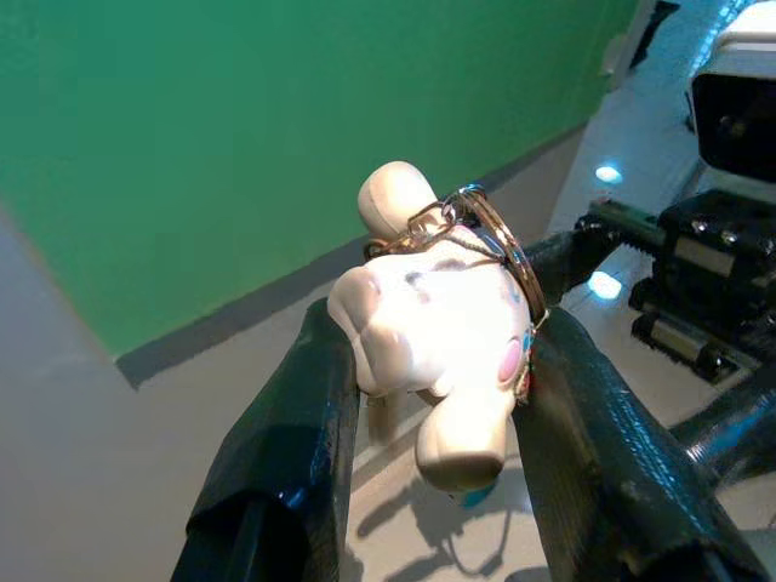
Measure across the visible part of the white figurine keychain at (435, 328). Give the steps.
Physical size ≈ 3.6 cm
Endpoints: (329, 298), (528, 356)
Apparent size = √((528 − 329)² + (356 − 298)²) = 207 px
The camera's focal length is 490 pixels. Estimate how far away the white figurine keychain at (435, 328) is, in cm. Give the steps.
Depth = focal length × physical size / apparent size = 490 × 3.6 / 207 = 8.5 cm
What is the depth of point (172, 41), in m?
0.25
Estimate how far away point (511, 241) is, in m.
0.09
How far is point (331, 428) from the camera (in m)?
0.07
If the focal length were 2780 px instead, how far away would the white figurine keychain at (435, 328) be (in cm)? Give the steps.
Depth = focal length × physical size / apparent size = 2780 × 3.6 / 207 = 48.3 cm
